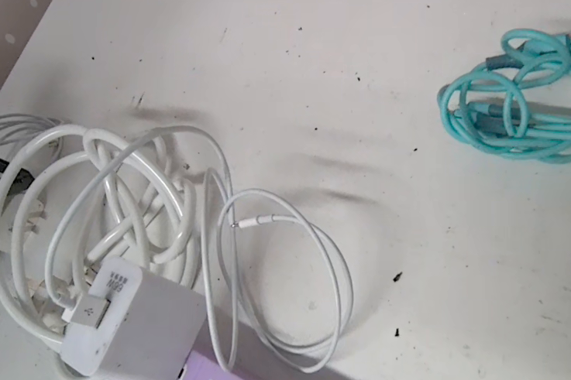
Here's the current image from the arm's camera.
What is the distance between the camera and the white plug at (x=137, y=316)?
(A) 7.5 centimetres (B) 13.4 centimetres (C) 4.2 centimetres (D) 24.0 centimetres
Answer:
(D) 24.0 centimetres
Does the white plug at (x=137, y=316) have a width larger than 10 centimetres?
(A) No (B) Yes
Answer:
(A) No
